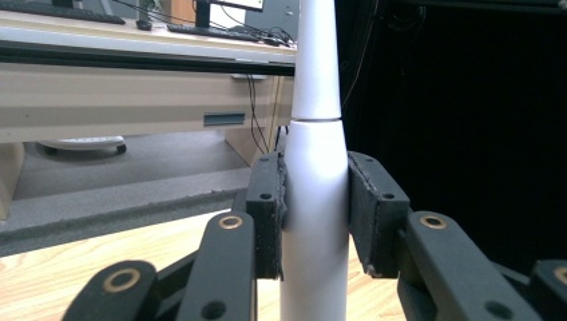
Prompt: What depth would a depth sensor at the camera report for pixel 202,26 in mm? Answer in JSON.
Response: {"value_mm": 1562}

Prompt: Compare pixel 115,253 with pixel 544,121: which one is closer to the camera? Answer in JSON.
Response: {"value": "pixel 115,253"}

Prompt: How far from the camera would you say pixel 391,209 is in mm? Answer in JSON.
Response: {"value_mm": 76}

